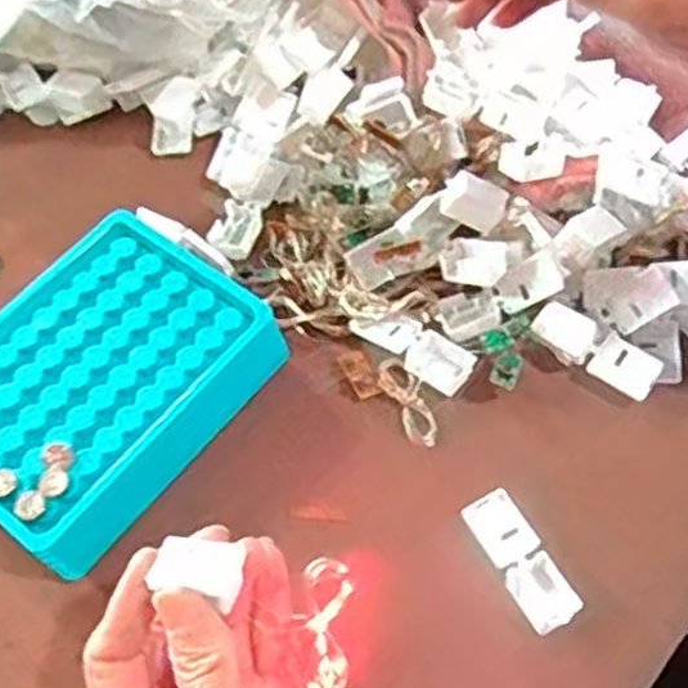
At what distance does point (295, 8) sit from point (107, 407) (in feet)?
0.712

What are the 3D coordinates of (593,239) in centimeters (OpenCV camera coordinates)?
(10.7, -4.4, 38.1)

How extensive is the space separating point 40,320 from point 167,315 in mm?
55

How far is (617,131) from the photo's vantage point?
403 millimetres

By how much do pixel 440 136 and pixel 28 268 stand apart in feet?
0.675

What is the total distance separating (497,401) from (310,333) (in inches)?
3.46

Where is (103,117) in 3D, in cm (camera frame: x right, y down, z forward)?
(-12.8, -12.0, 48.5)

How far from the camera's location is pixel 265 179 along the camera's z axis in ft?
1.460

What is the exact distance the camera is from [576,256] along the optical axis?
14.86 inches

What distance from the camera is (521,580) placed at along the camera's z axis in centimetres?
33.8

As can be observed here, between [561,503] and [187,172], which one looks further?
[187,172]

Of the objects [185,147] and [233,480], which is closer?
[233,480]

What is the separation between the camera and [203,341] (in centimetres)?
37.0

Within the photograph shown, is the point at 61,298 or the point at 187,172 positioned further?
the point at 187,172

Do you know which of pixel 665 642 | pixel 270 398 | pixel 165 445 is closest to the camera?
pixel 665 642

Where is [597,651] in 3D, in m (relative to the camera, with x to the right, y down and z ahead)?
(0.094, 0.114, 0.324)

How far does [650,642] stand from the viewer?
0.323 metres

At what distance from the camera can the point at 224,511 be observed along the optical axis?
0.365 metres

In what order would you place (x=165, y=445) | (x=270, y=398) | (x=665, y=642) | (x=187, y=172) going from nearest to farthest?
(x=665, y=642) → (x=165, y=445) → (x=270, y=398) → (x=187, y=172)

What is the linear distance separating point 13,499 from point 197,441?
7.3 cm

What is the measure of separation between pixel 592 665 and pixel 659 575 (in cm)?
4.5

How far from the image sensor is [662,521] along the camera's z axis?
34.8cm

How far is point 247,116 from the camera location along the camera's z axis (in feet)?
1.457
